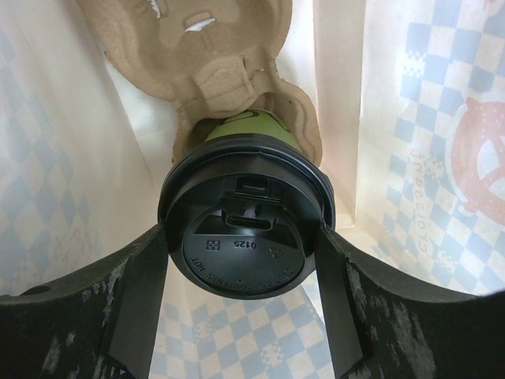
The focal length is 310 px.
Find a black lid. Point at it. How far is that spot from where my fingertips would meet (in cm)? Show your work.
Where the fingertips would meet: pixel (241, 232), depth ~ 14.9 cm
Black lid: pixel (245, 203), depth ~ 12.7 cm
Ahead = object depth - fingertip depth = 12.7 - 14.9 = -2.2 cm
Right of the fingertips ~ 0.2 cm
Down from the fingertips ~ -1.5 cm
Straight-line distance = sqrt(ahead**2 + right**2 + down**2) = sqrt((-2.2)**2 + 0.2**2 + (-1.5)**2) = 2.7 cm
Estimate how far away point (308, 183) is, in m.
0.134
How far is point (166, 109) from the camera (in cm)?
21.9
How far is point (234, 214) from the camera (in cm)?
12.8
